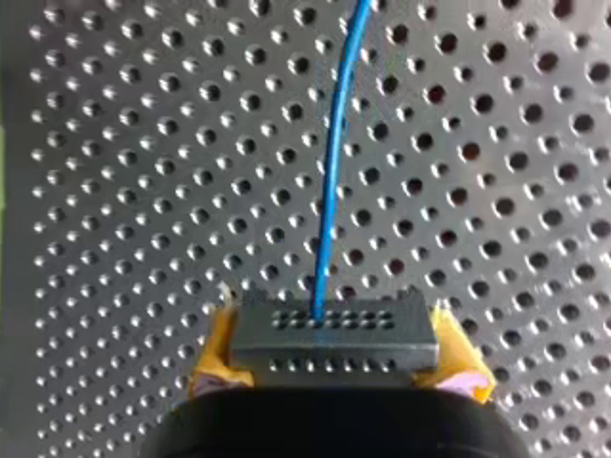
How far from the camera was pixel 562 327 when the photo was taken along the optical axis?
25.9 cm

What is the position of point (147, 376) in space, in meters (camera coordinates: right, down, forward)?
(-0.090, 0.085, 0.332)

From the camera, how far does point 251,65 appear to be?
26.1 cm

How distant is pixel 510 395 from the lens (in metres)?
0.276

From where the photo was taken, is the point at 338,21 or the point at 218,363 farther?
the point at 338,21

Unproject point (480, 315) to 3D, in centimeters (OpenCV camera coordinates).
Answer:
(8.2, 4.1, 26.7)

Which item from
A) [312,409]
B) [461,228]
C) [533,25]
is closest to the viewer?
[312,409]

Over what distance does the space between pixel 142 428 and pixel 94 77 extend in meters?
0.203

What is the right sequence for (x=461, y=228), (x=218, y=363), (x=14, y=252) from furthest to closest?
(x=14, y=252) > (x=461, y=228) > (x=218, y=363)

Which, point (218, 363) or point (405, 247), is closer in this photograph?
point (218, 363)

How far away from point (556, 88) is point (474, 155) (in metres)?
0.041

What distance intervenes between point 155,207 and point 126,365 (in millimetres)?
100

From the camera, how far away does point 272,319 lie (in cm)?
11.6

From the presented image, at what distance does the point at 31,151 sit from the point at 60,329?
4.06 inches

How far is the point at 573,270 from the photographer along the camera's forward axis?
250mm

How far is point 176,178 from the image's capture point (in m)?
0.288

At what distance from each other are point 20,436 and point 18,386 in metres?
0.039

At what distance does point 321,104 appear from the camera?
0.258 metres

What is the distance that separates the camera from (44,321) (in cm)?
34.0

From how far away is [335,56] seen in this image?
0.250m

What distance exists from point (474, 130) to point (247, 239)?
0.120 meters

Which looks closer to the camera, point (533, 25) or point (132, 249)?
point (533, 25)

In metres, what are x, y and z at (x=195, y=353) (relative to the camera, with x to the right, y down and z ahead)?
(-0.060, 0.069, 0.317)
